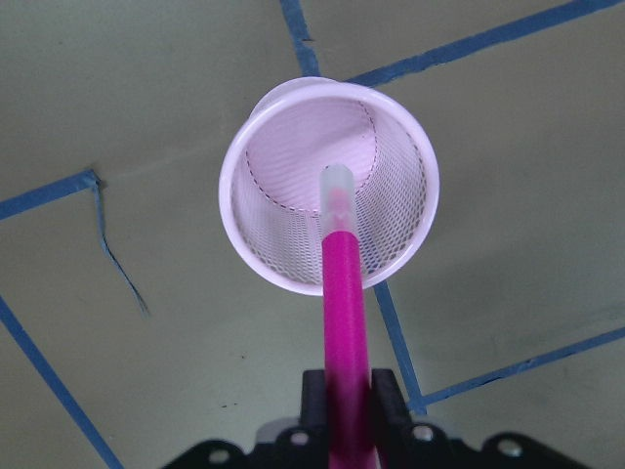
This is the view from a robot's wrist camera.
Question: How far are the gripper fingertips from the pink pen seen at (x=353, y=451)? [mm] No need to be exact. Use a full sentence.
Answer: The gap from the gripper tips to the pink pen is around 23mm.

